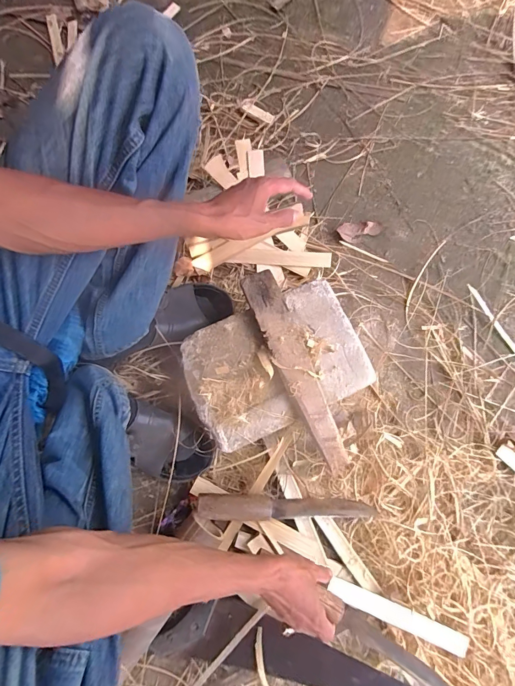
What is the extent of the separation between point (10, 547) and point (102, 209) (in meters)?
0.311

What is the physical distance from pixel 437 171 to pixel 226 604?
0.918 metres

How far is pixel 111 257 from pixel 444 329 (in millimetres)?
602

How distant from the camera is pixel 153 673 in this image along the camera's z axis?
22.07 inches

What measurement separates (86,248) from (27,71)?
2.246ft

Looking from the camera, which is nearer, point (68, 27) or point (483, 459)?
point (483, 459)

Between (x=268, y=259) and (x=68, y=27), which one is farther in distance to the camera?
(x=68, y=27)

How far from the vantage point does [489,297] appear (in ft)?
2.343

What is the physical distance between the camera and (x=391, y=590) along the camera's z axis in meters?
0.576

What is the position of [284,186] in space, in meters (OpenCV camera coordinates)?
(0.035, -0.200, 0.460)

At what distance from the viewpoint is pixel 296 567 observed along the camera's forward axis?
448 mm

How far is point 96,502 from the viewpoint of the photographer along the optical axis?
0.443 meters

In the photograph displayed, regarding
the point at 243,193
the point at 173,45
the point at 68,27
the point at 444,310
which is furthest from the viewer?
the point at 68,27

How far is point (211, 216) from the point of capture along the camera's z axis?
41.4 centimetres

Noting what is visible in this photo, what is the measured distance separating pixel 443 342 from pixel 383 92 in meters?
0.575

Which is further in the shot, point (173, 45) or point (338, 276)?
point (338, 276)

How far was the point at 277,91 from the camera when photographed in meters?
0.797

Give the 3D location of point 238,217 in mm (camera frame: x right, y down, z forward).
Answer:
(-22, -146, 421)

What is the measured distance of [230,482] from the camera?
24.62 inches

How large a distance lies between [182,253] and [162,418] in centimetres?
31.0

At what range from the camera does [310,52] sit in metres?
0.804

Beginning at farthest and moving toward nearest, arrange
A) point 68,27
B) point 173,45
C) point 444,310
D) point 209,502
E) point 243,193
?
point 68,27
point 444,310
point 209,502
point 243,193
point 173,45

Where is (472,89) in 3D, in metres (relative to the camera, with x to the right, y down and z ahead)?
(0.479, -0.566, 0.803)
